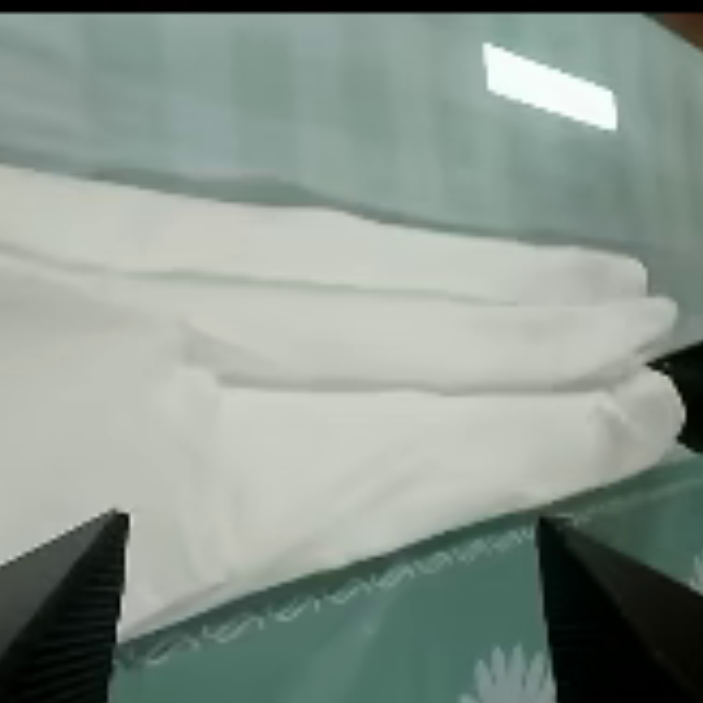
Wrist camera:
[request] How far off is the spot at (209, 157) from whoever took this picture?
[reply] Approx. 41.9 centimetres.
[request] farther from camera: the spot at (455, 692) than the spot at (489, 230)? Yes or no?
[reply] No.
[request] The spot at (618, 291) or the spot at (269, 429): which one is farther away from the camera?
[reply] The spot at (618, 291).
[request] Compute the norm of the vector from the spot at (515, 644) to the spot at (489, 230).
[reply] Approx. 23.0 centimetres.
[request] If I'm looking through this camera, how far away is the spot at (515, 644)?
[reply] Approx. 54.7 centimetres.
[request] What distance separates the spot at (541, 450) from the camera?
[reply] Approx. 60.3 centimetres.
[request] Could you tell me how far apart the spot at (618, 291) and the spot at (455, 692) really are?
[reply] Approx. 33.9 centimetres.
